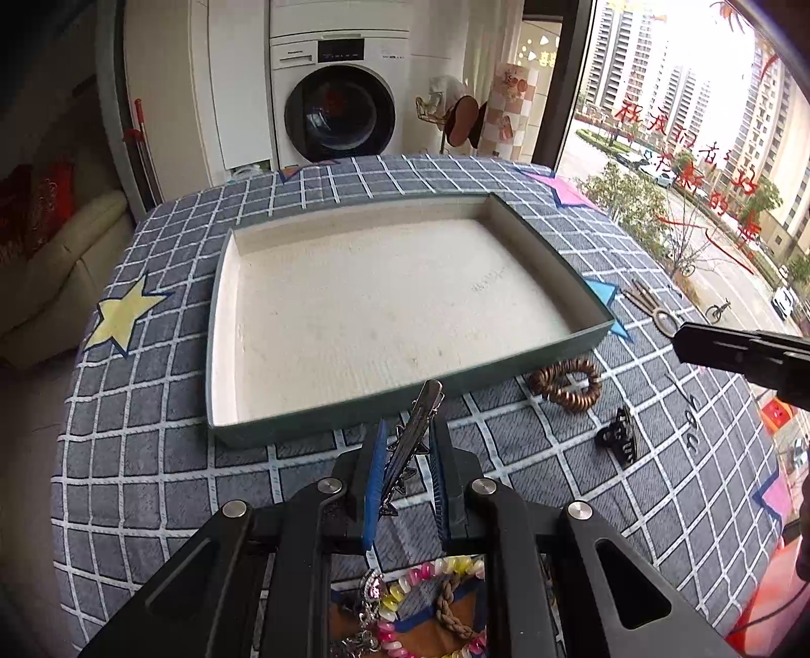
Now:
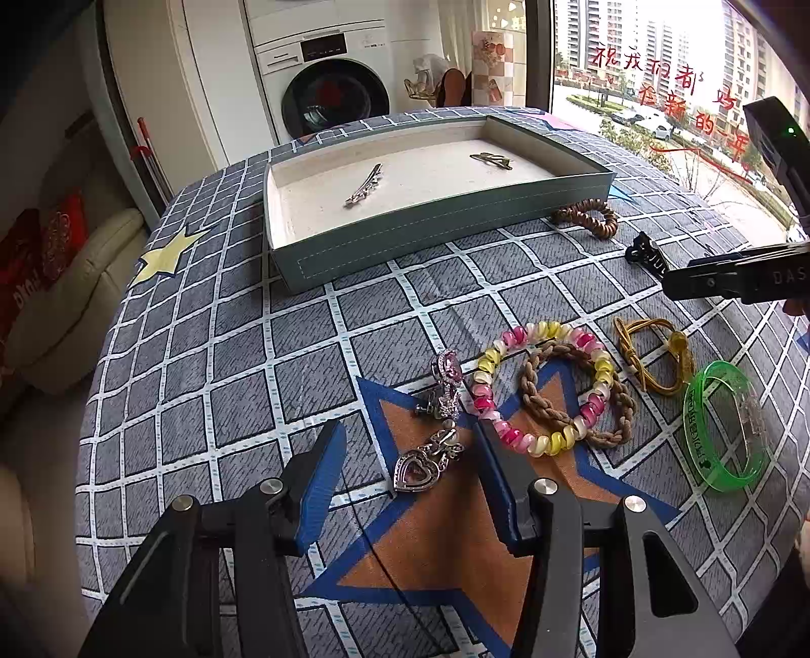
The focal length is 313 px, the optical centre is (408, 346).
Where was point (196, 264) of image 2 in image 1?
[146, 351]
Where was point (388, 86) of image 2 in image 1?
[398, 102]
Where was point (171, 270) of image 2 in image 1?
[124, 343]
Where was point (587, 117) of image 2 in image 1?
[593, 154]
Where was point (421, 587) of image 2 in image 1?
out of view
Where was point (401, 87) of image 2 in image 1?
[412, 105]
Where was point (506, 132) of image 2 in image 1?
[506, 218]
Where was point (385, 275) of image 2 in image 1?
[329, 452]
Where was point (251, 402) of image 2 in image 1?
hidden
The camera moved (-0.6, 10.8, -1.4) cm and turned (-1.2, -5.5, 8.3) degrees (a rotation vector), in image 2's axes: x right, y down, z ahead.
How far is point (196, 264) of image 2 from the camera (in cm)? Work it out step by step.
Same point in image 1: (146, 351)
Lens distortion: too large to triangulate
Depth by eye ≈ 23.6 cm
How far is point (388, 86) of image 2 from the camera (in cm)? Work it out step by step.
Same point in image 1: (398, 102)
Lens distortion: too large to triangulate
Depth by eye ≈ 108.7 cm
